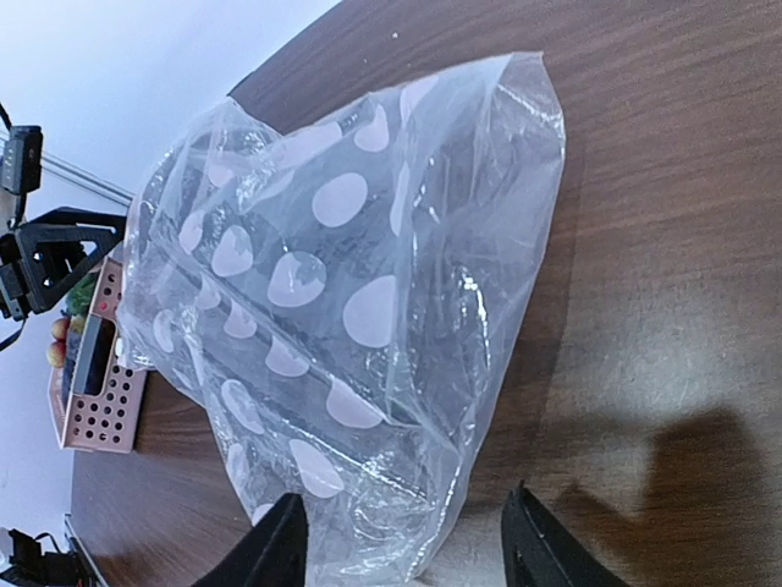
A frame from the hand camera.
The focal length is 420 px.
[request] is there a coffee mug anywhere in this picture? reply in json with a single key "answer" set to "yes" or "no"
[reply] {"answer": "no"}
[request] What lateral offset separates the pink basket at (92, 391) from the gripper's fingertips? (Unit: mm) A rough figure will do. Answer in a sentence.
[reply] It's 306 mm left.
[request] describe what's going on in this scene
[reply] a crumpled, see-through plastic sheet or bag with pale polka dots is spread over a dark brown wood-grain surface. off to the left there's a pink basket with holes in its side and a few things in it, next to a black robot gripper. two dark gripper fingers poke in from the bottom edge.
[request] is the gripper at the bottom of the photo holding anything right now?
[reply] no, its fingers are open and there's nothing gripped between them.
